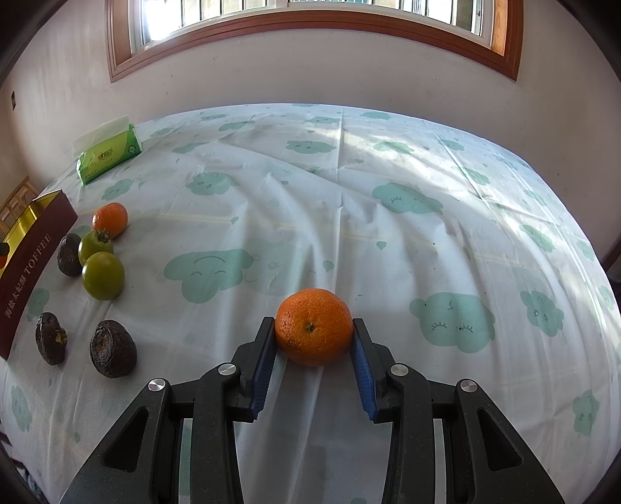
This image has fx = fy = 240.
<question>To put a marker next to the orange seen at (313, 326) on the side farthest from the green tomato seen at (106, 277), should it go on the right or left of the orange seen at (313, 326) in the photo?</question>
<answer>Right</answer>
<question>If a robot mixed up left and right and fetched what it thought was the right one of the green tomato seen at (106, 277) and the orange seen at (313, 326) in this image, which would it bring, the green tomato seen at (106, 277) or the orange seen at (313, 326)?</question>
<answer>The green tomato</answer>
